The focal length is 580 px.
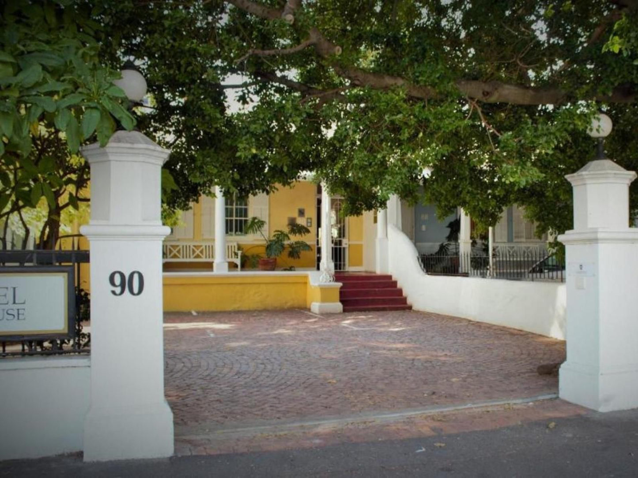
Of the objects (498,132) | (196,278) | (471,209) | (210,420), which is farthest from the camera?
(196,278)

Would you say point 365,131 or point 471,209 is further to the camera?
point 471,209

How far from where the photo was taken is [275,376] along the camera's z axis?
762 cm

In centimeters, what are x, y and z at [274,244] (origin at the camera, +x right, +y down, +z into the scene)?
(-129, 15, 1680)

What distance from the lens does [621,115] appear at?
7.08 metres

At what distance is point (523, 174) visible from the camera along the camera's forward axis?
18.7 feet

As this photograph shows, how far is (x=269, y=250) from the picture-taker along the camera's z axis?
661 inches

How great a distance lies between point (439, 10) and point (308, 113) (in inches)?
115

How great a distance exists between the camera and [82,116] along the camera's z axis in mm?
3834

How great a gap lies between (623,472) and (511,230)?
16.3 metres

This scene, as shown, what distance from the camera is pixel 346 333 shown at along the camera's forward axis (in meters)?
11.2

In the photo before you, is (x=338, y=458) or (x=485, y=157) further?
(x=485, y=157)

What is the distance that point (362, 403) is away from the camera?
20.5 feet

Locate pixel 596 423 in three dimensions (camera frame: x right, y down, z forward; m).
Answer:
(2.56, 1.71, 5.32)

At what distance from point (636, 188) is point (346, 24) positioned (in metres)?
4.33

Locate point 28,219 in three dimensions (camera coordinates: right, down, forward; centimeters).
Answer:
(-476, -32, 944)

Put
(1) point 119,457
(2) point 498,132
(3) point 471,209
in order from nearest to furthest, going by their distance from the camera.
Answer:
(1) point 119,457
(2) point 498,132
(3) point 471,209

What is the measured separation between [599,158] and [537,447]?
302 cm

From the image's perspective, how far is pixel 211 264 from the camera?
1755cm

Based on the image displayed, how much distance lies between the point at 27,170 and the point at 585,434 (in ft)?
17.1

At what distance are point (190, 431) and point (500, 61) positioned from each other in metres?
5.36

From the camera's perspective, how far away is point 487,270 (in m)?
12.9

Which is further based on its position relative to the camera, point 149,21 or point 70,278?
point 149,21
